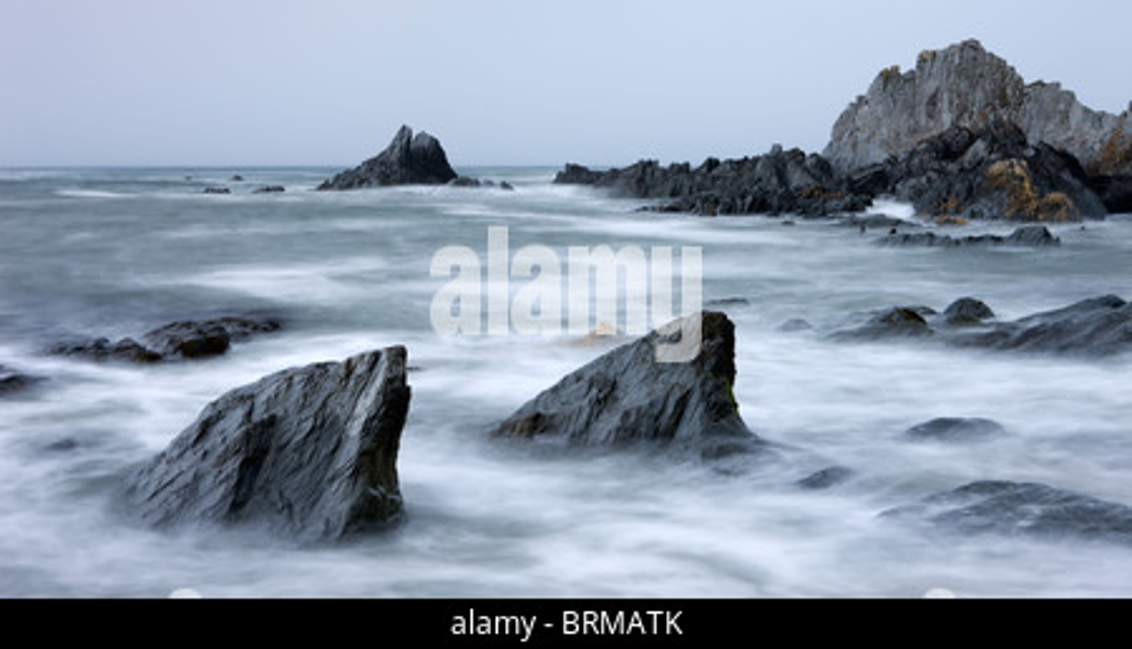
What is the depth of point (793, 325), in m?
10.672
